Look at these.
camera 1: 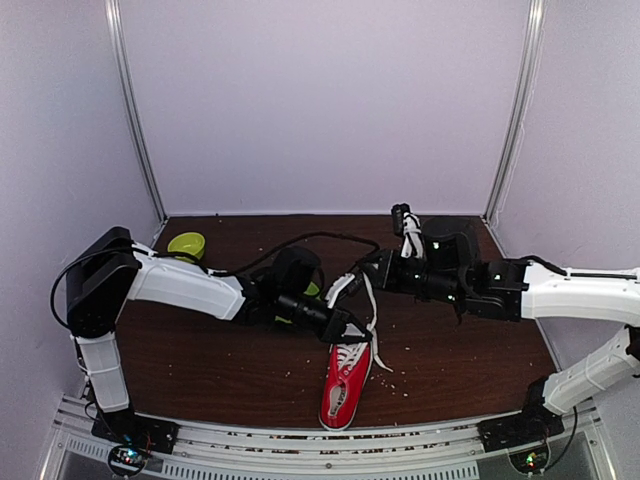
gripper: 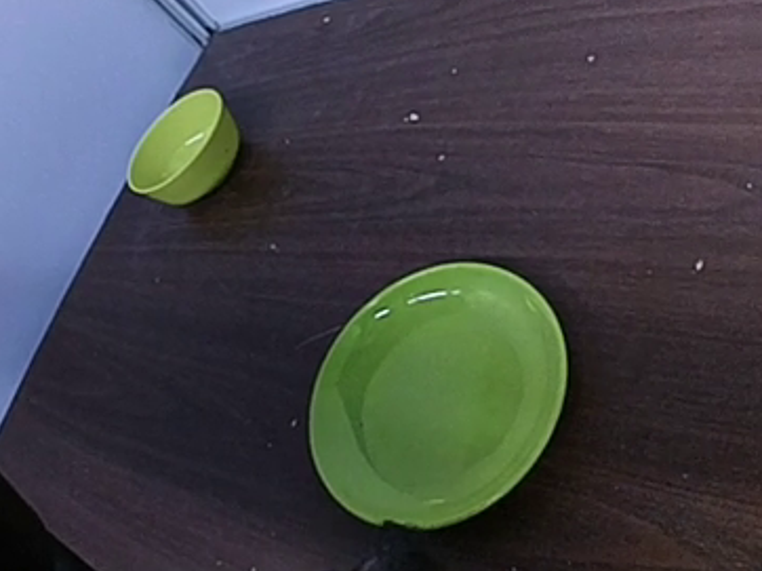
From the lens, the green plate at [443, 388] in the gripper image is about 37.2 centimetres away.
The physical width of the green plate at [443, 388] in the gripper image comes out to 14.9 centimetres.
